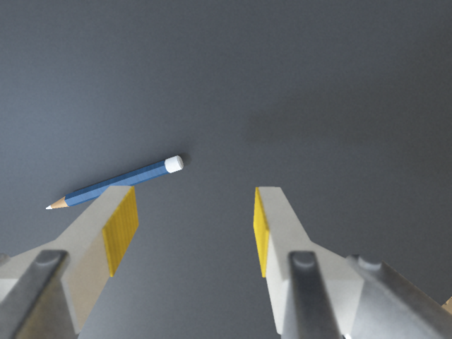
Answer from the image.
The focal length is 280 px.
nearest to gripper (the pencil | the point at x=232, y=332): pencil
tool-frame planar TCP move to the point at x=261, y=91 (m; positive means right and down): 0.033, -0.034
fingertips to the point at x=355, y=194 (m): 0.127
